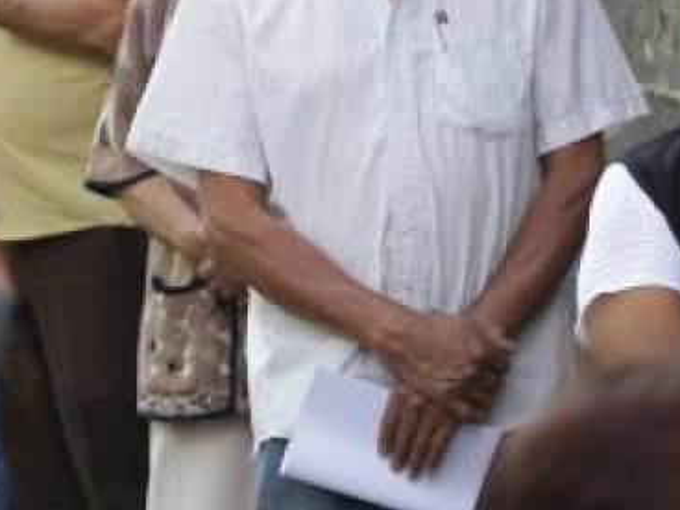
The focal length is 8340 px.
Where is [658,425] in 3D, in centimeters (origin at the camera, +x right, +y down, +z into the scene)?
(23, 12, 592)

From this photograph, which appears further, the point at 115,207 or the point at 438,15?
the point at 115,207

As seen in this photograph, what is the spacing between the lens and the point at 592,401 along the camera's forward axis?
19.7 ft

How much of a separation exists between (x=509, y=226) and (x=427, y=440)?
0.37 m

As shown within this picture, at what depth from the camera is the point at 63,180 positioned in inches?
574

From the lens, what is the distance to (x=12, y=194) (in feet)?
48.2

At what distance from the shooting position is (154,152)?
475 inches

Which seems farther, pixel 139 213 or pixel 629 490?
pixel 139 213

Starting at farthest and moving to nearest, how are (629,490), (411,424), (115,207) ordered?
(115,207) > (411,424) > (629,490)

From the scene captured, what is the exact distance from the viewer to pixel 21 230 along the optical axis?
14.7 meters

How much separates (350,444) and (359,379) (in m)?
0.10

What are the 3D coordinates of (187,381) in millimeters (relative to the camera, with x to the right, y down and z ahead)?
(-242, 201, 13266)

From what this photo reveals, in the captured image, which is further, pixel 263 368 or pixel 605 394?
pixel 263 368

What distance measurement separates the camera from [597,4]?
1213 cm

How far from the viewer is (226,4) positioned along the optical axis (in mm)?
11958

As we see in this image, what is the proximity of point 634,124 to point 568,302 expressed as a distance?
3.00 metres

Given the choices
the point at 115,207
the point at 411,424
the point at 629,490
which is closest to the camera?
the point at 629,490

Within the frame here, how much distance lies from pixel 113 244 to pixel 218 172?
2.80 metres

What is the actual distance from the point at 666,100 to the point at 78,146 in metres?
1.06

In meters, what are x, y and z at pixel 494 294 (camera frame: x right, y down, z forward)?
(0.22, 0.06, 11.69)

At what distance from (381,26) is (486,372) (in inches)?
20.1

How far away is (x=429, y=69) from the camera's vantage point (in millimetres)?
11726

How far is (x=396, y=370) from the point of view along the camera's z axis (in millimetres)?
11682
